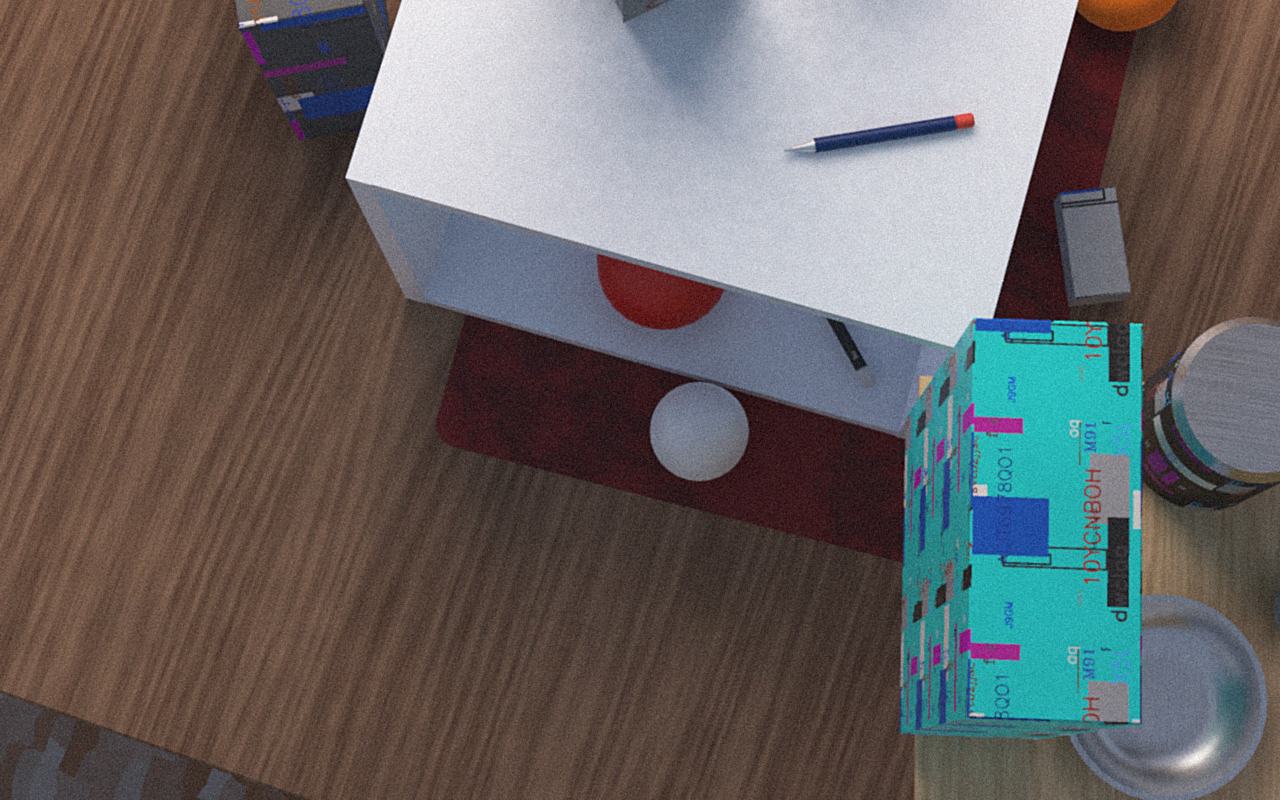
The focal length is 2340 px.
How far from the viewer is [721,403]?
4.459 ft

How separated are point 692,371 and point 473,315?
0.138 m

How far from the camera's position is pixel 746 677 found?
1.385m

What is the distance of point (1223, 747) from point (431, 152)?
473 mm

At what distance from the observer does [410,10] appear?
115.9 centimetres

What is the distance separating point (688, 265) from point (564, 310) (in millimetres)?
279

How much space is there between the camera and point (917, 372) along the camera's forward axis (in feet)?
4.511

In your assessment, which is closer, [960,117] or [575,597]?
[960,117]

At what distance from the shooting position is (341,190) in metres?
1.436

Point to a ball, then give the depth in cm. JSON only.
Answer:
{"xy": [699, 431], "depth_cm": 135.1}

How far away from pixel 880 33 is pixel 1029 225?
306 mm

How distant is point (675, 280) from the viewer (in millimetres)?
1340

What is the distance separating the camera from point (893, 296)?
113.5 centimetres

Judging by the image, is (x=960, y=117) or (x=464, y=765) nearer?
(x=960, y=117)

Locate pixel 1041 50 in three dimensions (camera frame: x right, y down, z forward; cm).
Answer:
(19.8, -17.2, 115.4)

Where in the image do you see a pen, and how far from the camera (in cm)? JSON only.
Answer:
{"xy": [886, 133], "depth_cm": 114.1}

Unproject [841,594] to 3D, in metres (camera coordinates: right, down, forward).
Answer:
(0.120, 0.116, 1.393)

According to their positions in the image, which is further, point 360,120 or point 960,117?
point 360,120

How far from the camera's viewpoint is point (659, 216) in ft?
3.746
